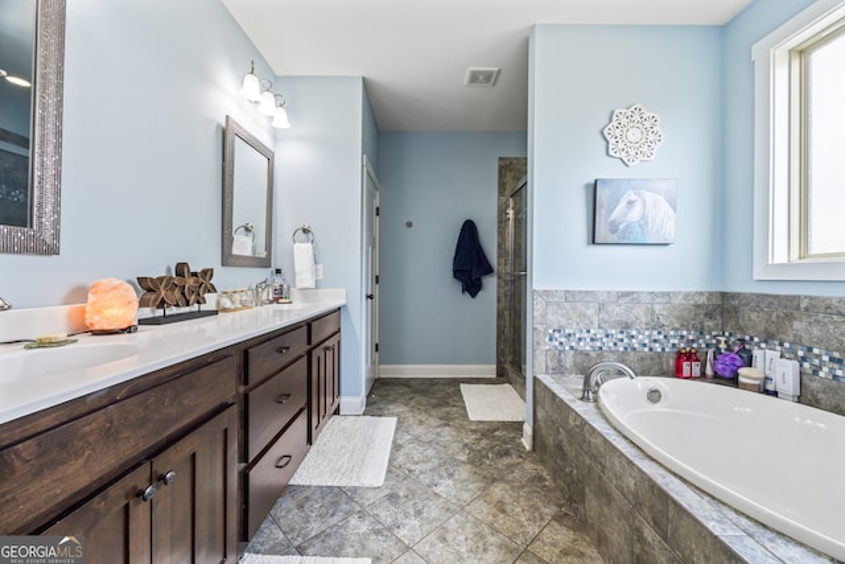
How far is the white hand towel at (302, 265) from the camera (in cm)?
253.3
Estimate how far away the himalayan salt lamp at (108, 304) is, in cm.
113.2
